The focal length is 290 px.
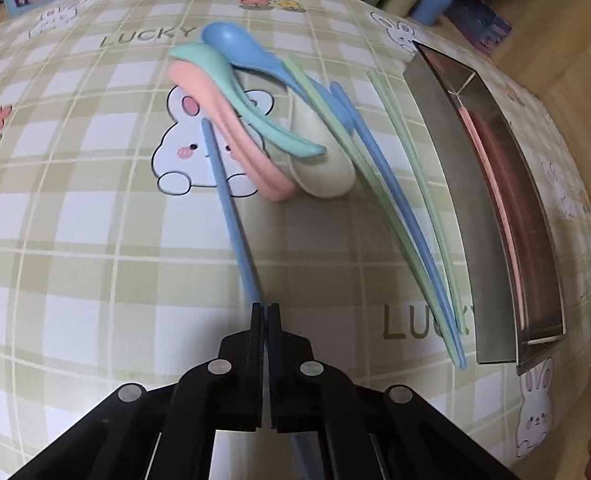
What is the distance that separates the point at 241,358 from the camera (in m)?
0.081

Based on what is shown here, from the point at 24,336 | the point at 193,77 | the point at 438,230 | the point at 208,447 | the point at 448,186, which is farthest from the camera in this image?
the point at 448,186

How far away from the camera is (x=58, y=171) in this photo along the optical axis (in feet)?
0.427

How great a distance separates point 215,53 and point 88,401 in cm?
22.2

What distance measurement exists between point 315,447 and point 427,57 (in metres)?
0.302

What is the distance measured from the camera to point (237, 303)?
135 millimetres

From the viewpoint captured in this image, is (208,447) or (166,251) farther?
(166,251)

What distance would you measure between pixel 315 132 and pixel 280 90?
0.058 metres

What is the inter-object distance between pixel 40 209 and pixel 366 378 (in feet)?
0.687

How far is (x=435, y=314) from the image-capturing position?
0.160 metres

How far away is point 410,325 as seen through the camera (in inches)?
6.08

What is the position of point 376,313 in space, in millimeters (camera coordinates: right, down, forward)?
(45, 40, 152)

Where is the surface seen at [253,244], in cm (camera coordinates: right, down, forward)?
(-2.1, 0.2, 14.7)

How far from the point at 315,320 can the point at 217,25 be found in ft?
0.754

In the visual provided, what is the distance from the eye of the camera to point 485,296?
6.28 inches

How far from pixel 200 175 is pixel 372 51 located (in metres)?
0.235

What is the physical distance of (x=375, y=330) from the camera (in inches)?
5.84

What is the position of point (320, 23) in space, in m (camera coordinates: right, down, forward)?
(0.034, -0.236, 0.250)

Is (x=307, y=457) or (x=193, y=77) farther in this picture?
(x=193, y=77)

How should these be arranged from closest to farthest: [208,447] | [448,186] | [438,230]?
[208,447]
[438,230]
[448,186]

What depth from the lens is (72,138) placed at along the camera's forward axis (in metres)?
0.139

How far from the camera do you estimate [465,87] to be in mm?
251

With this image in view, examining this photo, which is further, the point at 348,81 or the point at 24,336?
the point at 348,81
